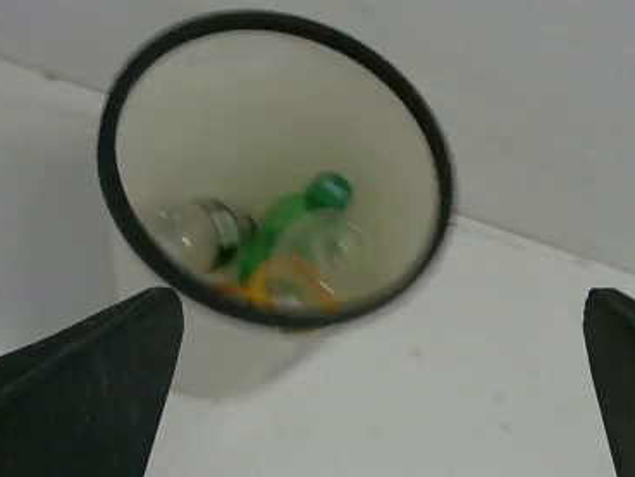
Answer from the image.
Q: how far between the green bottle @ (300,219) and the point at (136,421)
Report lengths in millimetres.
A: 342
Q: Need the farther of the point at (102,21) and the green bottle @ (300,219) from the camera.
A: point at (102,21)
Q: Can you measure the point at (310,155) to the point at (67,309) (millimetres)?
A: 230
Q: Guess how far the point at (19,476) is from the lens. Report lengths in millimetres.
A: 96
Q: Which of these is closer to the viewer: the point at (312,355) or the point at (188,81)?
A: point at (188,81)
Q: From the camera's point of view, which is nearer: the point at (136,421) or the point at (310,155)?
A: point at (136,421)
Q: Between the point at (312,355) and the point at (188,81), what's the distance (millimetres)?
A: 275
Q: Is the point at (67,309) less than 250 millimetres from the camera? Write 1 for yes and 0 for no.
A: 0
